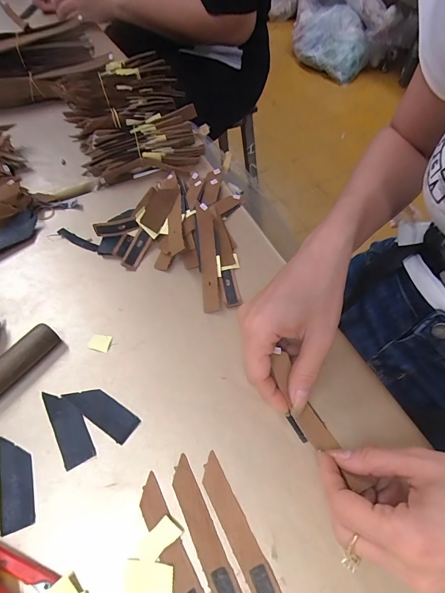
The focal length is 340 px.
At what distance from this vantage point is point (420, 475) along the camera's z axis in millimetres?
201

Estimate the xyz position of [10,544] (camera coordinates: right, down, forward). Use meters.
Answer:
(-0.143, 0.168, 0.229)

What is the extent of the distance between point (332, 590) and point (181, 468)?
0.122 meters

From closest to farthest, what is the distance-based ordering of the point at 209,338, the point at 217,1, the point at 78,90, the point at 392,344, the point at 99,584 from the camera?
the point at 99,584, the point at 209,338, the point at 392,344, the point at 78,90, the point at 217,1

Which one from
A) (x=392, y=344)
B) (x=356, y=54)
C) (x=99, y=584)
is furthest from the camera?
(x=356, y=54)

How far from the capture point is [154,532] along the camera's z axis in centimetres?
23.1

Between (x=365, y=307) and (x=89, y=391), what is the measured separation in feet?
1.004

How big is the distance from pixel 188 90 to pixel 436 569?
824 millimetres

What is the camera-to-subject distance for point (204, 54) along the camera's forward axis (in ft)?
2.468

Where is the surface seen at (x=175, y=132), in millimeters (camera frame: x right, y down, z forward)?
(-61, -213, 439)

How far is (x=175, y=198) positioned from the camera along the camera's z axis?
38.7 centimetres

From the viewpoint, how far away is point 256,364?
9.85 inches

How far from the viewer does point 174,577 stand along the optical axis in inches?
8.56

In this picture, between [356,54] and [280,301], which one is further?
[356,54]

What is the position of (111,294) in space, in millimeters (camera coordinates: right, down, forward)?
(-111, -2, 341)

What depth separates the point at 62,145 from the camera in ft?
1.521

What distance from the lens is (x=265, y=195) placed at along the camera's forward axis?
1.476 m

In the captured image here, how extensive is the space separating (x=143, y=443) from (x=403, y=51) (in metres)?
2.426

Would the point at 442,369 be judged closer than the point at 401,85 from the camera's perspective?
Yes

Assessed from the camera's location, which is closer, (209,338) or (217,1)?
(209,338)

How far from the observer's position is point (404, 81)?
188.9 centimetres

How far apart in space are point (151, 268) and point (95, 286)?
0.193 feet

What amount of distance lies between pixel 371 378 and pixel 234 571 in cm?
17.9
